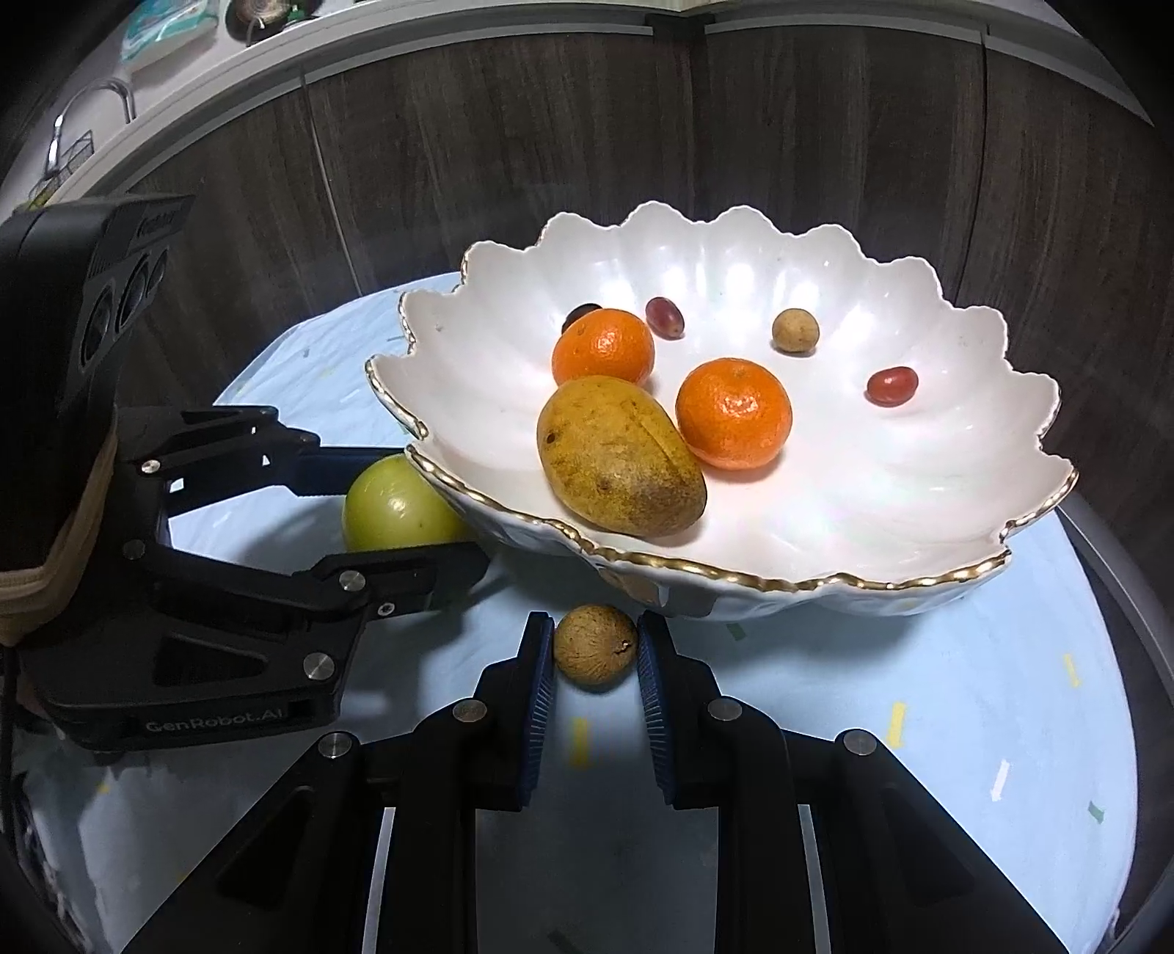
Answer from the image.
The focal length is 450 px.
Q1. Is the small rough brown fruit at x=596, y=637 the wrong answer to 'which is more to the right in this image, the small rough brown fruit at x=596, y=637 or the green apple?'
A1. no

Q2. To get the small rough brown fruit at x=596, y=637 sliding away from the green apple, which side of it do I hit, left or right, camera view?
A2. left

